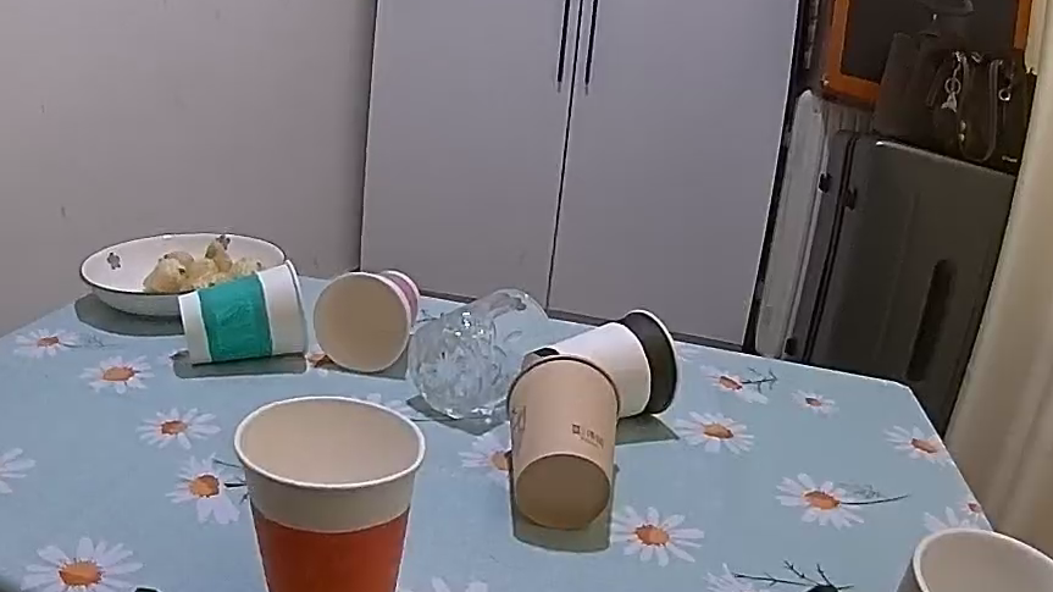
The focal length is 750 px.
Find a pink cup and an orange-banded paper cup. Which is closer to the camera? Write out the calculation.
Pink cup: pixel (364, 317), depth: about 55.7 cm
Orange-banded paper cup: pixel (331, 523), depth: about 26.8 cm
Depths: 26.8 < 55.7
Closer to the camera: orange-banded paper cup
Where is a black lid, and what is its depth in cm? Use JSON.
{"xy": [661, 361], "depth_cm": 49.9}
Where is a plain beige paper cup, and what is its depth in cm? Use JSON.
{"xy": [565, 455], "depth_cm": 38.0}
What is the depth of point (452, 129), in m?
1.769
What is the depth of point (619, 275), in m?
1.808
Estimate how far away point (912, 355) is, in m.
1.192
